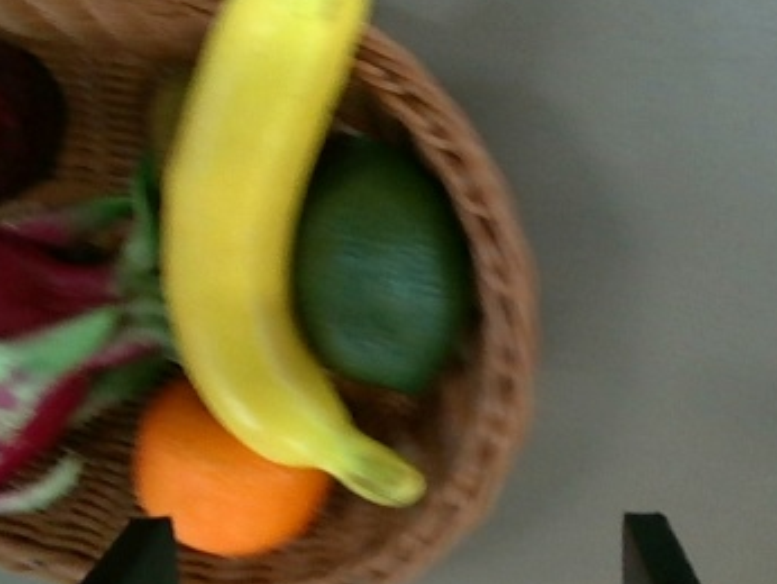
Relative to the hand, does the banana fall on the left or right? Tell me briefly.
I'd say left.
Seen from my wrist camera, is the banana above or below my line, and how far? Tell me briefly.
You need 2.1 inches up.
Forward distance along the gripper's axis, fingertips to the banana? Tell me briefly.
4.6 inches forward.
